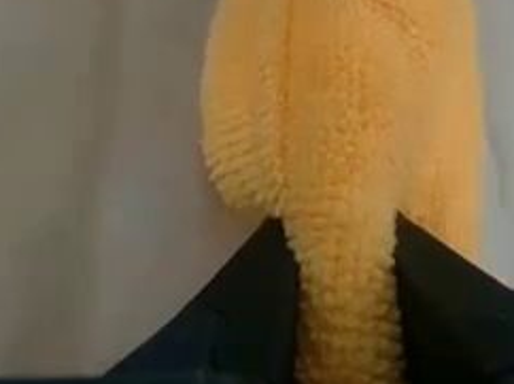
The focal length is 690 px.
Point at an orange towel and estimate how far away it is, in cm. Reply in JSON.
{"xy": [340, 79], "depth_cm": 10.2}
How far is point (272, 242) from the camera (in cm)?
9.1
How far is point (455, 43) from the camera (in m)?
0.115
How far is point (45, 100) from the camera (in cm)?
11.8
